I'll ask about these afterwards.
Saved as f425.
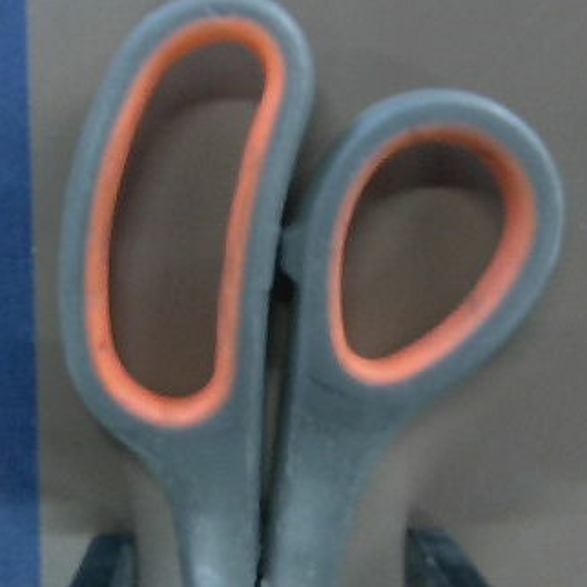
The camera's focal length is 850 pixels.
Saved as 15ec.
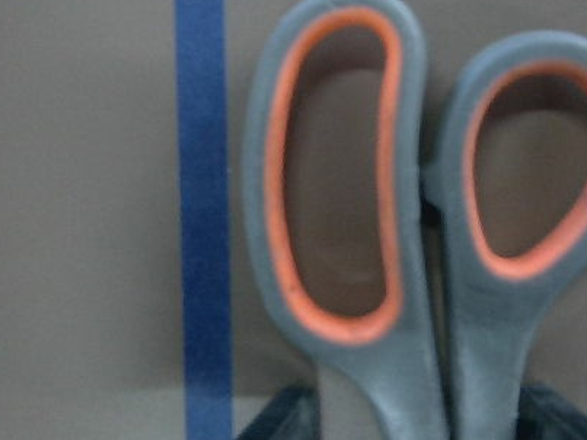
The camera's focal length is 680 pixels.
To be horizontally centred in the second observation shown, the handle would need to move left.
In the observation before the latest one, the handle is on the left.
